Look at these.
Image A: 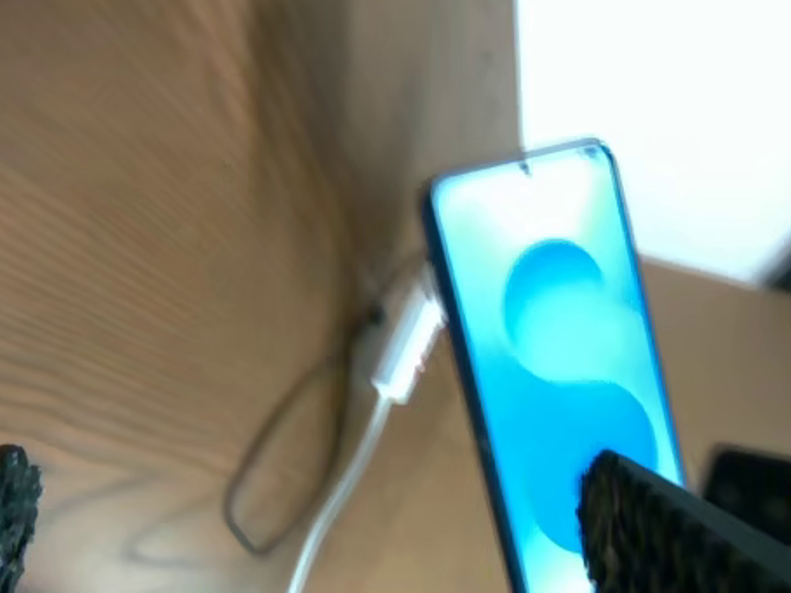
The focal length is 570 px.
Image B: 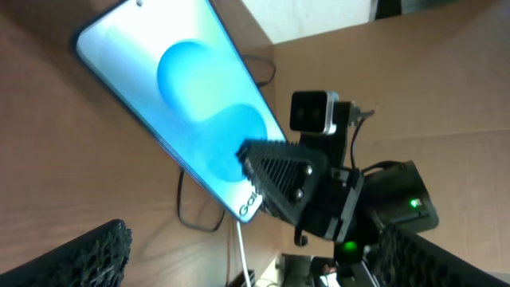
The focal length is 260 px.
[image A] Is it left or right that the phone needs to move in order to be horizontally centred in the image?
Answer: Left.
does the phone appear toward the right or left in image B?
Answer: Left.
